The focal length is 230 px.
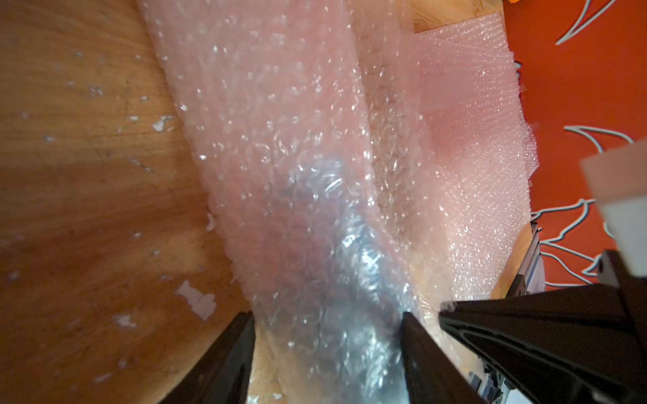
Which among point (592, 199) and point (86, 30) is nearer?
point (86, 30)

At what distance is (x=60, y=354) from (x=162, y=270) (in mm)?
34

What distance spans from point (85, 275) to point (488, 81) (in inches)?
17.44

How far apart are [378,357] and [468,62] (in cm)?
33.8

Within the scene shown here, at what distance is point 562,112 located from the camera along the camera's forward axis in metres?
0.491

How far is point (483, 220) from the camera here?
28.7 centimetres

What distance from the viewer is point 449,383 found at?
0.061 m

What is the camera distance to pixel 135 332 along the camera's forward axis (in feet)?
0.279

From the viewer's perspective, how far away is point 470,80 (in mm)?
293

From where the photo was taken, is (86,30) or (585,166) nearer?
(86,30)

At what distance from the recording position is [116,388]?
3.20 inches

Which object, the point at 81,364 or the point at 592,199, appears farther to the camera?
the point at 592,199

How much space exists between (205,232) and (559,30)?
2.342 ft

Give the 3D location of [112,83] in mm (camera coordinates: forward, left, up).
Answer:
(85, 81, 39)

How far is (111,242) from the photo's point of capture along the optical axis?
0.083m

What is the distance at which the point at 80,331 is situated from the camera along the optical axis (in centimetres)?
7.7

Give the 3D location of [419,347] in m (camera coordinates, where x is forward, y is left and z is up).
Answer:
(0.074, -0.030, -0.047)

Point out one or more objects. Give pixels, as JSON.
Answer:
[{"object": "bluish-grey core", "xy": [315, 273]}]
